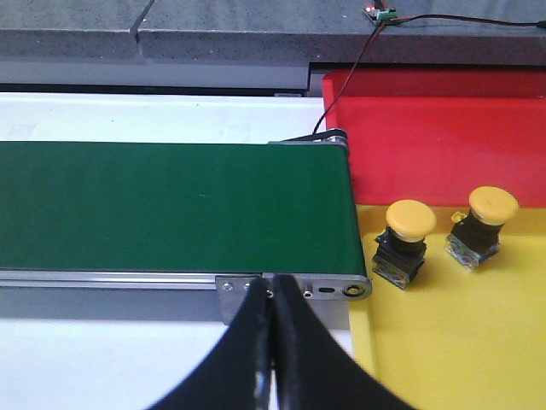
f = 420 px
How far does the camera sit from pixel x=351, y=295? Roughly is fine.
32cm

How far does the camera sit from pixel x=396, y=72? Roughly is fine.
57cm

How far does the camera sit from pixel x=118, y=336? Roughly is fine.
35cm

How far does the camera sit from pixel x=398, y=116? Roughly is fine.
56cm

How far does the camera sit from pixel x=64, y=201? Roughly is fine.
36cm

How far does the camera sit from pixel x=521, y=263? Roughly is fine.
39cm

